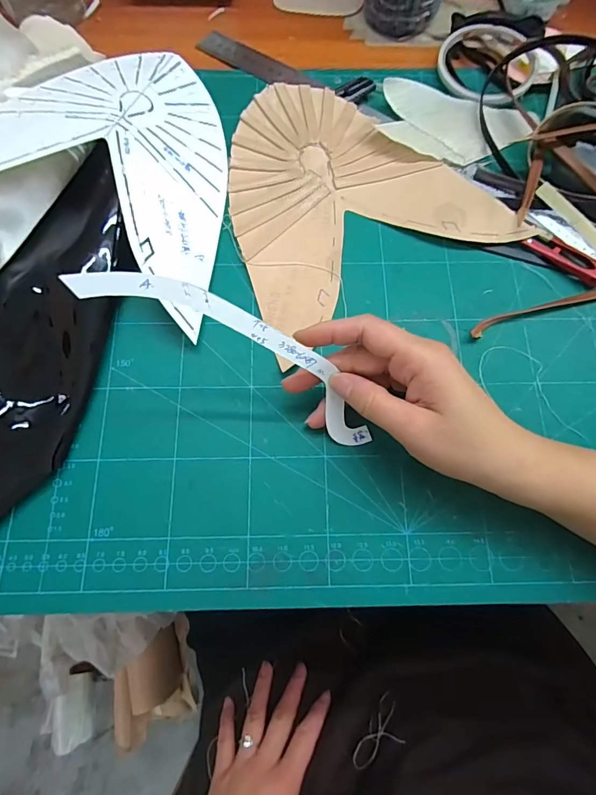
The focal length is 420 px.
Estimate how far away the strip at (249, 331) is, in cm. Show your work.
Opposite edges: (68, 274), (370, 442)
Physical size ≈ 20.3 cm
Apparent size = sqrt((370 - 68)^2 + (442 - 274)^2) = 346 px
Distance from the camera = focal length * physical size / apparent size = 420 * 20.3 / 346 = 24.6 cm
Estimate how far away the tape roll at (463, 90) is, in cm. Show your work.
Opposite edges: (436, 65), (536, 65)
Physical size ≈ 9.0 cm
Apparent size = 536 - 436 = 100 px
Distance from the camera = focal length * physical size / apparent size = 420 * 9.0 / 100 = 37.8 cm
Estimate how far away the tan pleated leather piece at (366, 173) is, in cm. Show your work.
Opposite edges: (260, 316), (513, 212)
Physical size ≈ 21.8 cm
Apparent size = sqrt((513 - 260)^2 + (316 - 212)^2) = 274 px
Distance from the camera = focal length * physical size / apparent size = 420 * 21.8 / 274 = 33.4 cm
